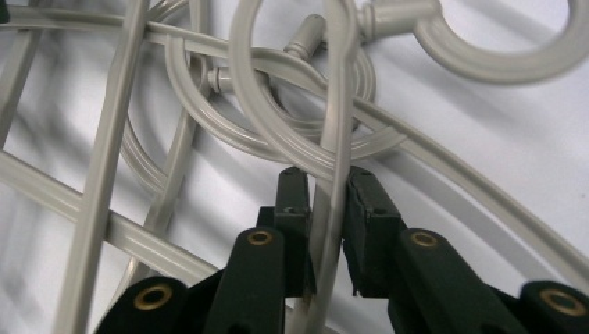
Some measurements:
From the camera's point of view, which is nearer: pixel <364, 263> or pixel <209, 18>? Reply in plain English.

That would be pixel <364, 263>.

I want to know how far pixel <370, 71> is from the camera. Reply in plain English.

Its depth is about 15.4 centimeters.

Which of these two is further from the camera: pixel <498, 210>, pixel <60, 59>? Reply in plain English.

Looks like pixel <60, 59>.

